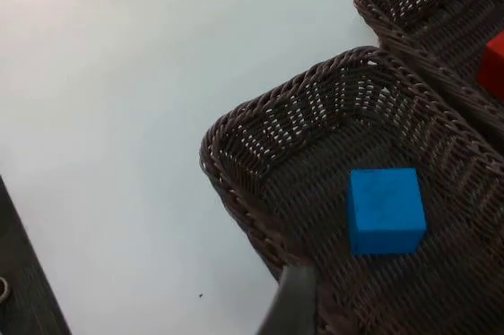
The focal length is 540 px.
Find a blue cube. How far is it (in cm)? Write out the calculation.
Location: (387, 223)
Opposite edges: (385, 169), (387, 254)
Span in the image = √((387 - 385)² + (254 - 169)²) = 85 px
Real span ≈ 6.5 cm
Distance = focal length · real span / span in the image = 540 · 6.5 / 85 = 41.3 cm
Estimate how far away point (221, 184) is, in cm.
40.9
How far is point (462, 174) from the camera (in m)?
0.43
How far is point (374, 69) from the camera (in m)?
0.47
